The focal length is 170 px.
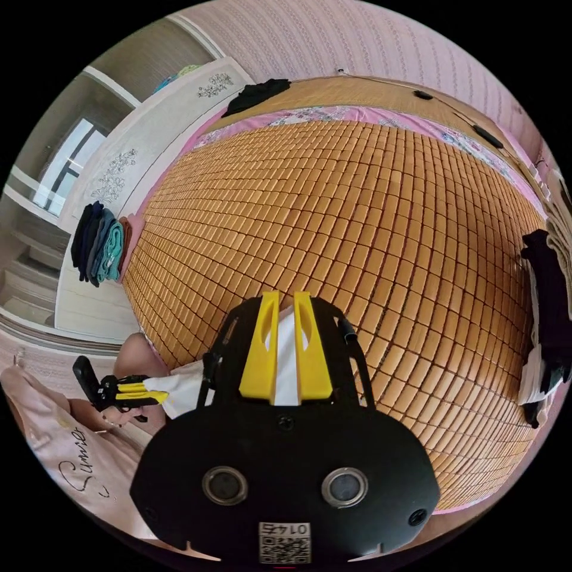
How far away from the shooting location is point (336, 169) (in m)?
0.296

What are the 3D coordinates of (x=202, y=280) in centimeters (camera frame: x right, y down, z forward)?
(-18.7, -2.6, 34.1)

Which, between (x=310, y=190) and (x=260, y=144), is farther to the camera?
(x=260, y=144)

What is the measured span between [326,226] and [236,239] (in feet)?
0.614

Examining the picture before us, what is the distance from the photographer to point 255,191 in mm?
357

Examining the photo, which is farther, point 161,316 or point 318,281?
point 161,316

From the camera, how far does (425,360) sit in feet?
0.569

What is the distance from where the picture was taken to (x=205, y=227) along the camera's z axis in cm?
39.0

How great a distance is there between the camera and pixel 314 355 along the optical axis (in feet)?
0.237

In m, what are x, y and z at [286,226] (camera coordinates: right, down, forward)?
(-0.002, -0.122, 0.300)

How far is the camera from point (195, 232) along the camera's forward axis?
0.401 meters

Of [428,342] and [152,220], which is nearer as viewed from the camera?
[428,342]

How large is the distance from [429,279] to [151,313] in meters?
0.644

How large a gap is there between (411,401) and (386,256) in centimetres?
21.6

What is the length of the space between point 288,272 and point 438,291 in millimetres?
241

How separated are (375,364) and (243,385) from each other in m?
0.204

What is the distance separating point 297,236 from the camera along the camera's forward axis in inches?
11.28

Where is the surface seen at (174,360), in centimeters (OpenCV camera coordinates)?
(-26.6, 16.1, 32.2)

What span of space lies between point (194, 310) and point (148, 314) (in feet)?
0.743

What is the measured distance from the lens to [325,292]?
24.6 cm

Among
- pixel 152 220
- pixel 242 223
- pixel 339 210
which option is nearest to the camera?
pixel 339 210

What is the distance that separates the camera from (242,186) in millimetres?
382

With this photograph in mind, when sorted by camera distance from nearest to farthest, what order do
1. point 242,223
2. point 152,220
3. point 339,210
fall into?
point 339,210
point 242,223
point 152,220
